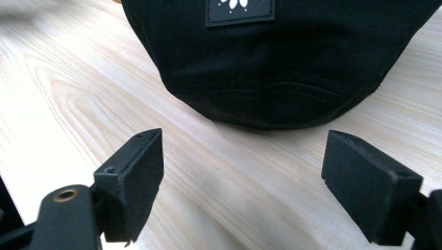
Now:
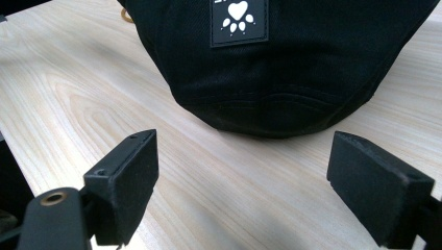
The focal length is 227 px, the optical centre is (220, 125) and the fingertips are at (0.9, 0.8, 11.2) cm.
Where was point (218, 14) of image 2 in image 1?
out of view
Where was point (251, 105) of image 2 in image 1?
[251, 95]
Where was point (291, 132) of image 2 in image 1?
[293, 125]
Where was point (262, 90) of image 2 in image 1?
[263, 77]
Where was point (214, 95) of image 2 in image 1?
[209, 82]
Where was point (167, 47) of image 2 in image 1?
[156, 26]
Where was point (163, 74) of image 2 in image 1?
[152, 58]
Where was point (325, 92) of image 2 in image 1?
[335, 81]
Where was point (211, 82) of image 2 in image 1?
[206, 68]
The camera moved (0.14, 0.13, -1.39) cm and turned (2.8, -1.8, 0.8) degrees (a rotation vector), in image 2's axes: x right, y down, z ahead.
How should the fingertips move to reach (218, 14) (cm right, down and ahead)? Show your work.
Match in image 1: out of view, so can't triangulate
Depth by eye ≈ 11.3 cm
Right of the camera = (x − centre x) × depth ÷ focal length = (218 − 220) × 11.3 ÷ 227 = -0.1 cm
Down from the camera = (y − centre y) × depth ÷ focal length = (14 − 125) × 11.3 ÷ 227 = -5.5 cm
From the fingertips = (right, down, depth) − fingertips = (-0.1, -5.5, 11.3) − (0.9, 0.8, 11.2) = (-1.0, -6.3, 0.1) cm
Would the fingertips close on that exact spot? no
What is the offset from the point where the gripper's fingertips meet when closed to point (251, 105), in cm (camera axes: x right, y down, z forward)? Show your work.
Match in image 1: (251, 95)
Lens distortion: small
Corrected for the turn = (251, 95) rotated by (-2.8, 1.8, -0.8) degrees = (258, 106)
Disparity in x = 258 − 251 = 7 px, too small to triangulate
Depth by eye ≈ 13.0 cm
Right of the camera = (x − centre x) × depth ÷ focal length = (251 − 220) × 13.0 ÷ 227 = 1.8 cm
Down from the camera = (y − centre y) × depth ÷ focal length = (105 − 125) × 13.0 ÷ 227 = -1.1 cm
From the fingertips = (right, down, depth) − fingertips = (1.8, -1.1, 13.0) − (0.9, 0.8, 11.2) = (0.9, -1.9, 1.8) cm
Would the fingertips close on that exact spot? no
